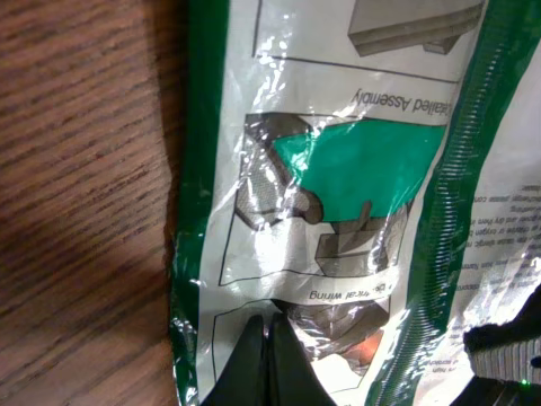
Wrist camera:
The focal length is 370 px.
the point at [18, 292] camera distance ... 5.7 centimeters
the point at [165, 248] camera distance ... 7.1 centimeters
the point at [1, 389] camera distance ... 6.1 centimeters
the point at [186, 236] camera distance ... 6.9 centimeters
the point at [249, 199] camera distance ... 7.0 centimeters
the point at [339, 94] camera distance ... 6.8 centimeters
sensor-to-point at [333, 268] distance ... 8.8 centimeters
d(the point at [339, 94], the point at [18, 292]) ... 6.4 centimeters
